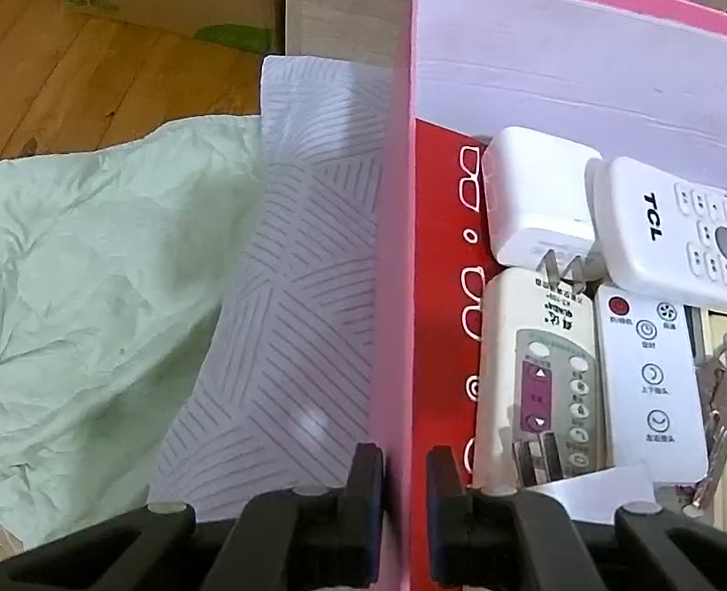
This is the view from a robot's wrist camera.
closest to lens, the spot at (x=668, y=439) or the spot at (x=275, y=257) - the spot at (x=668, y=439)
lens-to-spot at (x=73, y=459) distance - 0.549 m
closest to lens, the spot at (x=210, y=477) or the spot at (x=9, y=145) - the spot at (x=210, y=477)
larger camera distance the spot at (x=585, y=365) or the spot at (x=60, y=60) - the spot at (x=60, y=60)
Euclidean distance the spot at (x=73, y=459) to the spot at (x=275, y=257) - 0.380 m
